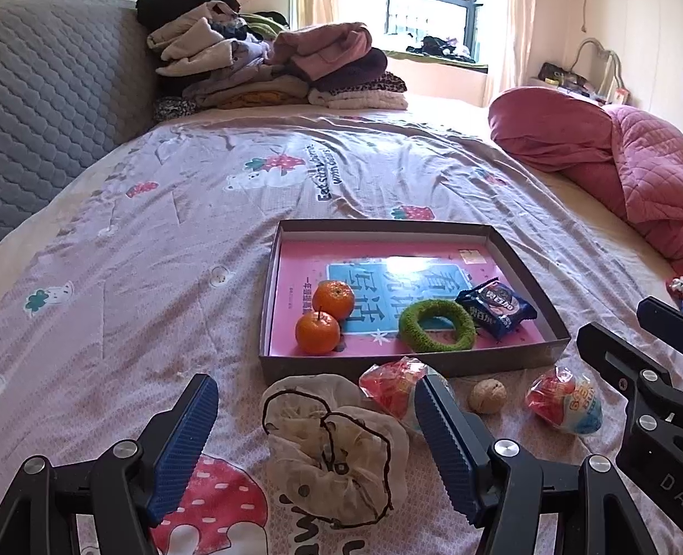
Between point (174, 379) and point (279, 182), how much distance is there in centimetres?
40.0

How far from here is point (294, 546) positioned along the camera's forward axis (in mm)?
168

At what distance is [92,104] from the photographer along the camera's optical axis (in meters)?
0.701

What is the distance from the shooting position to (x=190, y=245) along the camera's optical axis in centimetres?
41.6

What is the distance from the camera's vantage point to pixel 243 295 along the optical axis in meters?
0.355

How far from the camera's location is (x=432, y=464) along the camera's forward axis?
21.6 centimetres

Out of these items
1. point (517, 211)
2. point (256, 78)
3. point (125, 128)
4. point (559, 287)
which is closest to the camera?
point (559, 287)

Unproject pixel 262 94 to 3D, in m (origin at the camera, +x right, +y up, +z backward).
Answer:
(-0.283, 0.689, -1.129)

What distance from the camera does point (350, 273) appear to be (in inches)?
15.68

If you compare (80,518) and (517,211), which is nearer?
(80,518)

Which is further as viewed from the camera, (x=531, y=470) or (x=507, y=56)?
(x=507, y=56)

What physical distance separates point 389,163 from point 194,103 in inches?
35.33

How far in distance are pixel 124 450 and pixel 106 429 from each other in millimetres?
211

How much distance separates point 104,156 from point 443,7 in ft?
11.418

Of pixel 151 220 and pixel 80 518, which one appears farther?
pixel 151 220

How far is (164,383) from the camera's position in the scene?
0.260 m

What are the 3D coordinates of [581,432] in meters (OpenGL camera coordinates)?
(0.199, -0.123, -0.208)

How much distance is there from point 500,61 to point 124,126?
9.355ft

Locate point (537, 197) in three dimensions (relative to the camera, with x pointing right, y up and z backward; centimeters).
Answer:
(40.6, 16.7, -61.2)

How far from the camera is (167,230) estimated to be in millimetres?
445

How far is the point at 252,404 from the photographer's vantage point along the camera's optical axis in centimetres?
25.5

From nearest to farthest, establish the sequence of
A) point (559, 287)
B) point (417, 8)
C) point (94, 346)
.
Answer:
point (94, 346), point (559, 287), point (417, 8)

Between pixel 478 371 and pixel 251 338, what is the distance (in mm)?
213
